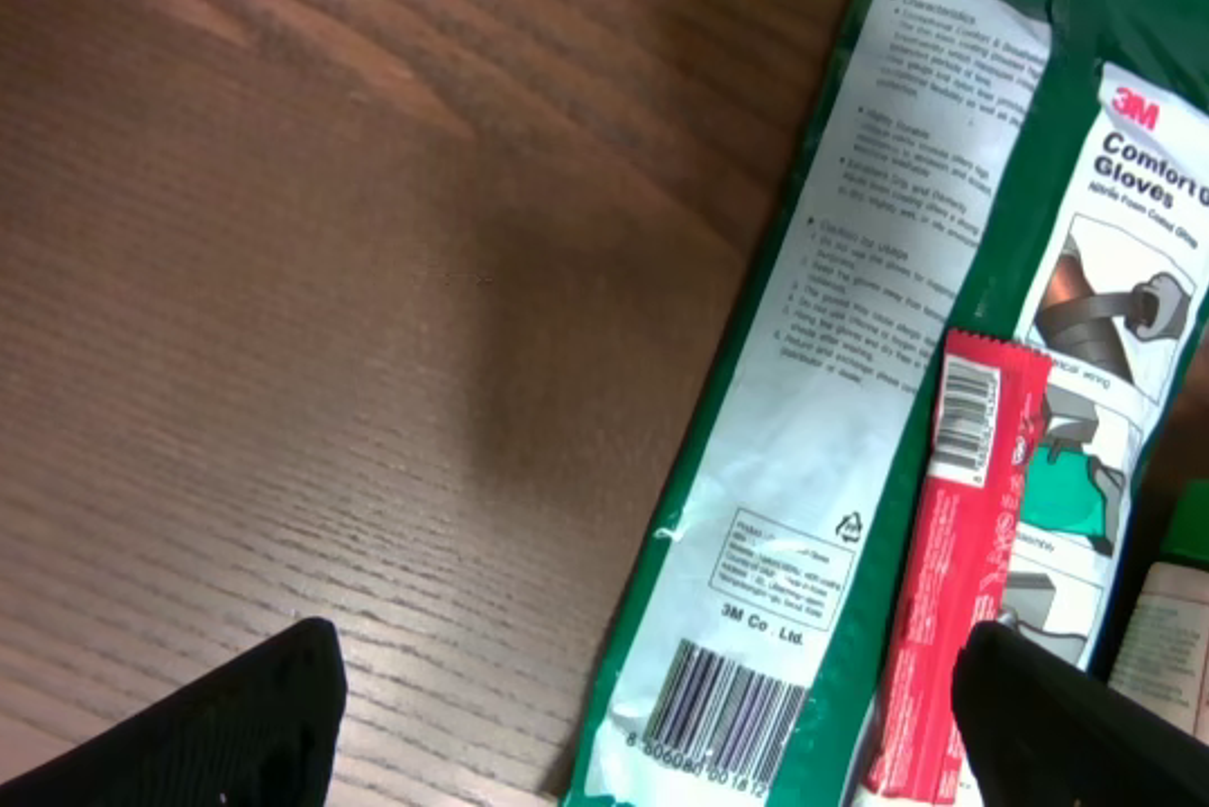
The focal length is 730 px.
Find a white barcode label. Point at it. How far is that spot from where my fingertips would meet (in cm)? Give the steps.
Where the fingertips would meet: pixel (637, 661), depth ≈ 9.5 cm
White barcode label: pixel (969, 378), depth ≈ 19.5 cm
Ahead = object depth - fingertip depth = 19.5 - 9.5 = 10.0 cm
Right of the fingertips ≈ 8.8 cm
Down from the fingertips ≈ -4.0 cm
Distance = sqrt(ahead^2 + right^2 + down^2) = sqrt(10.0^2 + 8.8^2 + (-4.0)^2) = 13.9 cm
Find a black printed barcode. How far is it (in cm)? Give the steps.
Location: (724, 713)
Edges: (661, 695), (784, 744)
Size in the image = sqrt((784 - 661)^2 + (744 - 695)^2) = 132 px
True size ≈ 3.5 cm
Distance = focal length * true size / size in the image = 730 * 3.5 / 132 = 19.4 cm
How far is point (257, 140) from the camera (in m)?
0.186
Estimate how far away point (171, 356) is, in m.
0.184
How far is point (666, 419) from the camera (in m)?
0.201
